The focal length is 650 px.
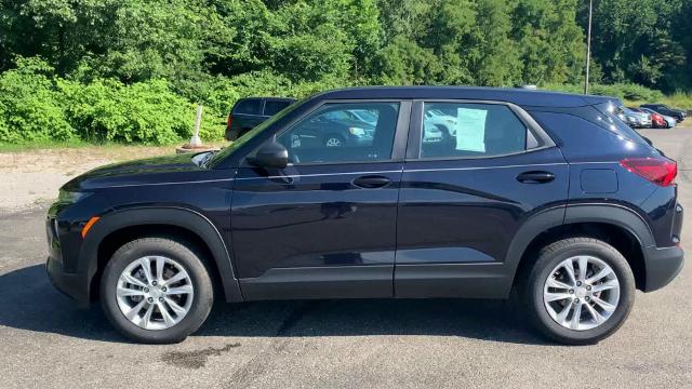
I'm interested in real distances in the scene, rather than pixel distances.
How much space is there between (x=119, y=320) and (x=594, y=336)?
3.20 meters

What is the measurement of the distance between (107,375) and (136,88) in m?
15.6

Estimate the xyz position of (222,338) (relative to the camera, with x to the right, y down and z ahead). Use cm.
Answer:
(-86, 100, 451)

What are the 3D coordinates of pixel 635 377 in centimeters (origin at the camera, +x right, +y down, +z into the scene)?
(174, 110, 392)

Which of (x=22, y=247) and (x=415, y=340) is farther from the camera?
(x=22, y=247)

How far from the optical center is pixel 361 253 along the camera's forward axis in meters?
4.30

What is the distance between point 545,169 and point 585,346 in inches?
49.3

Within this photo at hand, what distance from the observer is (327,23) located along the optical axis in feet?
98.8

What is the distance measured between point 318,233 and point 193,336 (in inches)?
46.9

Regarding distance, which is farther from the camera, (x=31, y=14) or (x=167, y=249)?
(x=31, y=14)

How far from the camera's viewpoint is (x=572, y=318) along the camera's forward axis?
4.42 meters

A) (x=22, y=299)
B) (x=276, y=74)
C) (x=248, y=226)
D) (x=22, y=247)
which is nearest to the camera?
(x=248, y=226)

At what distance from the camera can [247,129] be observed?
57.2ft

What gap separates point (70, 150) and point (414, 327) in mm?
13131

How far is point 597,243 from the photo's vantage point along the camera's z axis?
4383mm

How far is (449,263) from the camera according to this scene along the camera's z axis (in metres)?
4.32

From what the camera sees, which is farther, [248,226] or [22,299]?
[22,299]

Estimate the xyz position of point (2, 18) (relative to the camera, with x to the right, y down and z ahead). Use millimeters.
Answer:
(-9528, -4876, 18094)

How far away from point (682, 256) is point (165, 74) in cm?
1946

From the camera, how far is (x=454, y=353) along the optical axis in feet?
14.0

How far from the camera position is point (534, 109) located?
14.7 ft

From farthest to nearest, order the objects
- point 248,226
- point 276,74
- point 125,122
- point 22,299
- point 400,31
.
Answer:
point 400,31, point 276,74, point 125,122, point 22,299, point 248,226

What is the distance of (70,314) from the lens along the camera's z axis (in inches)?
194
